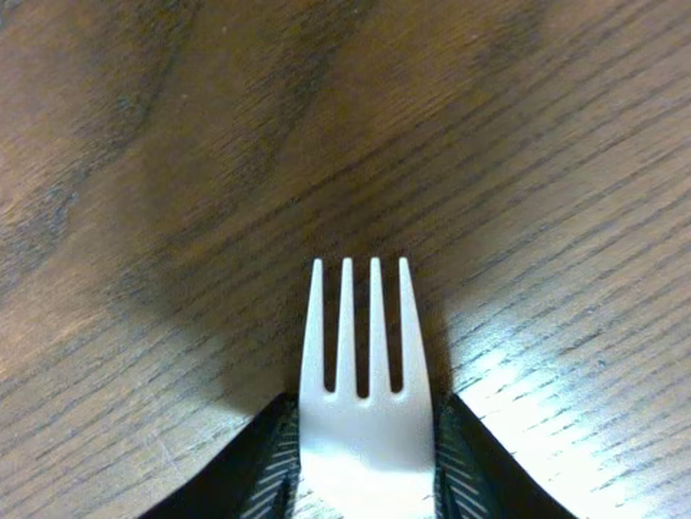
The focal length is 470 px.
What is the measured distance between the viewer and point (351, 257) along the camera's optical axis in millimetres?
85

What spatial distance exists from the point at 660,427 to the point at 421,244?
64mm

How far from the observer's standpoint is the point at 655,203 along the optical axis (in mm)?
79

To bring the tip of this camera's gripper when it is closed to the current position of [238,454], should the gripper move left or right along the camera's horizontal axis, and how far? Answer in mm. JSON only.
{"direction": "left", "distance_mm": 20}

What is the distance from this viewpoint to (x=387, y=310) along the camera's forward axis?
8.7cm

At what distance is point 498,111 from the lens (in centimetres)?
7.6

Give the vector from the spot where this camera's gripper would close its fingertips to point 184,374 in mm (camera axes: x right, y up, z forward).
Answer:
(-36, 11, 0)

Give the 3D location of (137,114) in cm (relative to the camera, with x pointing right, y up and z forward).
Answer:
(-3.5, 2.4, 7.9)

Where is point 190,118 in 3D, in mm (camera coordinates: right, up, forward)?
(-26, 23, 79)

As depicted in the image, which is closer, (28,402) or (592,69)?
(592,69)

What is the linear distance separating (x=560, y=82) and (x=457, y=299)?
0.133 ft

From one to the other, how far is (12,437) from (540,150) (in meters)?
0.12

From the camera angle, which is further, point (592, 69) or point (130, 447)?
point (130, 447)

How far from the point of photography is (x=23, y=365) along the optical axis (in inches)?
3.81

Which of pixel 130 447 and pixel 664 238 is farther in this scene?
pixel 130 447

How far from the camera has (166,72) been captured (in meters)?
0.08

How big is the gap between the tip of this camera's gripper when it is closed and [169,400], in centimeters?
4.1

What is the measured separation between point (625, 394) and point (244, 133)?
0.09 m

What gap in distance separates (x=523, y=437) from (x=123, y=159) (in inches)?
3.69

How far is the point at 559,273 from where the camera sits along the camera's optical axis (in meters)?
0.08

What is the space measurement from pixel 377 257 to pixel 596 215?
0.04 metres

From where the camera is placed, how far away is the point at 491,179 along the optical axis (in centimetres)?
7.9

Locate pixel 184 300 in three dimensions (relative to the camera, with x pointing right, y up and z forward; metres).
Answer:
(-0.030, -0.008, 0.090)

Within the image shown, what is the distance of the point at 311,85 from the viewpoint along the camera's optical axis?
0.08 meters
